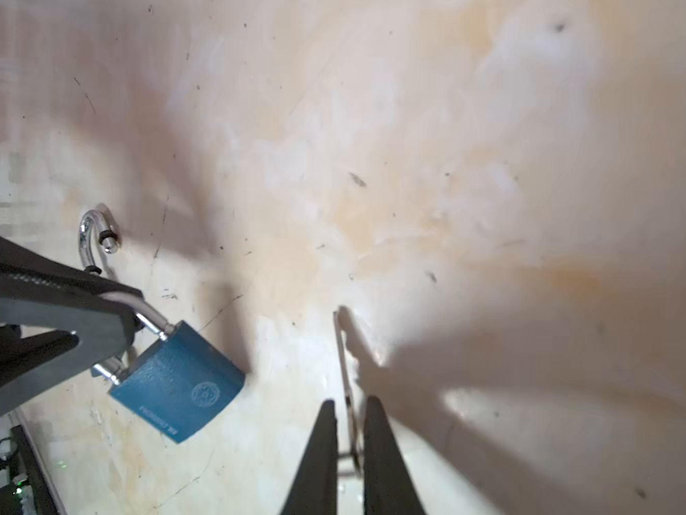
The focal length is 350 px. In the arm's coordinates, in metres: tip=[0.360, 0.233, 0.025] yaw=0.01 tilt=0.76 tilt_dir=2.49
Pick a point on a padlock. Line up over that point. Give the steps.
Padlock: pixel (176, 385)
Spot straight below the gripper: (370, 400)
Gap right in the picture ≈ -0.069 m
Gap up in the picture ≈ -0.005 m, after correcting for the viewing angle (in raw pixels, the point is above the landing spot)
Picture right, in the arm's axes = (cos(yaw), sin(yaw)) = (cos(0.01), sin(0.01)) = (1.000, 0.010)
Picture up, in the arm's axes = (-sin(yaw), cos(yaw)) = (-0.010, 1.000)
Move = gap right × picture right + gap up × picture up = -0.069 × (1.000, 0.010) + (-0.005) × (-0.010, 1.000) = (-0.069, -0.006) m
New position = tip + move = (0.360, 0.233) + (-0.069, -0.006) = (0.291, 0.227) m
Length of the move = √((-0.069)² + (-0.006)²) = 0.069 m
Already lined up (within 0.02 m)? 0.069 ≥ 0.02, so no
